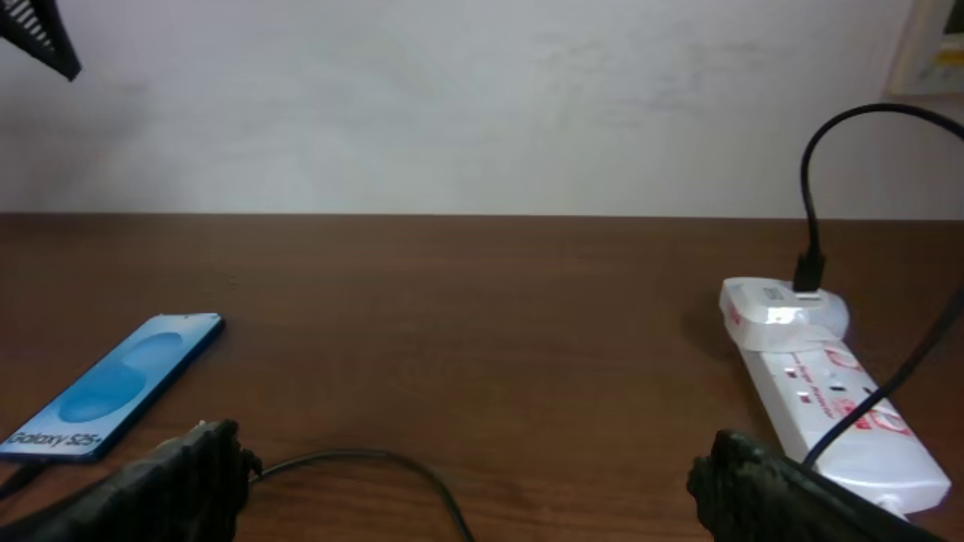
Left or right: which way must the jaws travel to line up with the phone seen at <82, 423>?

To center on the phone seen at <82, 423>, the arm must translate left.

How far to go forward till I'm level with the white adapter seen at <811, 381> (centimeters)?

The along-axis distance from the fingertips to the white adapter seen at <811, 381> works out to 17.9 centimeters.

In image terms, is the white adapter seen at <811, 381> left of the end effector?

Nope

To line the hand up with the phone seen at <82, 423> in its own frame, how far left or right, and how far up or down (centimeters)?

The alignment correction needed for the phone seen at <82, 423> in the gripper's frame is 27.3 centimeters to the left and 16.3 centimeters down.

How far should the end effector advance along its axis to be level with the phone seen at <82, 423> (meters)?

Along the gripper's pointing direction, the phone seen at <82, 423> lies ahead of the fingertips by 0.184 meters.

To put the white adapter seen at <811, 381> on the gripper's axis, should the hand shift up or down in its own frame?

In the gripper frame, pointing straight at the white adapter seen at <811, 381> requires the gripper to move down.

